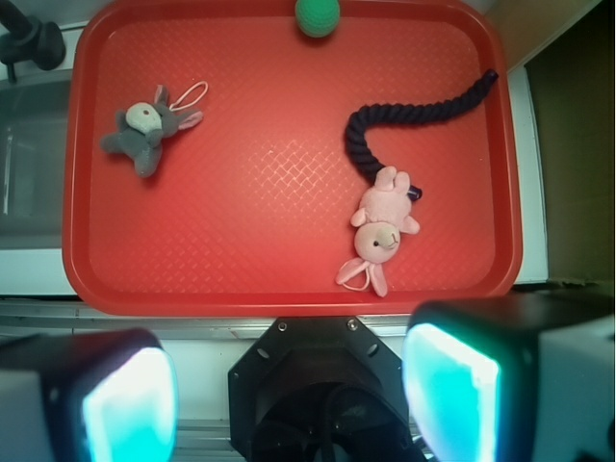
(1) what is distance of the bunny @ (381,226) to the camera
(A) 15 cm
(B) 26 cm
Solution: B
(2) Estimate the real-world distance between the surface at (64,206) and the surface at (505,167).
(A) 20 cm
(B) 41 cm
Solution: B
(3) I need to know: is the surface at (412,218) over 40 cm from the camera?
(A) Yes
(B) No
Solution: B
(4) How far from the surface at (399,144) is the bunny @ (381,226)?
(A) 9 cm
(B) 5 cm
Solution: A
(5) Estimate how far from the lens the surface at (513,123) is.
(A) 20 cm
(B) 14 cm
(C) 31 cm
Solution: C
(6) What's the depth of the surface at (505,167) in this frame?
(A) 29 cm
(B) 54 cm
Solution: A
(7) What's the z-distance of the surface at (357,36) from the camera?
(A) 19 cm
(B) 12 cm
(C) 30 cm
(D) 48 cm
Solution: C
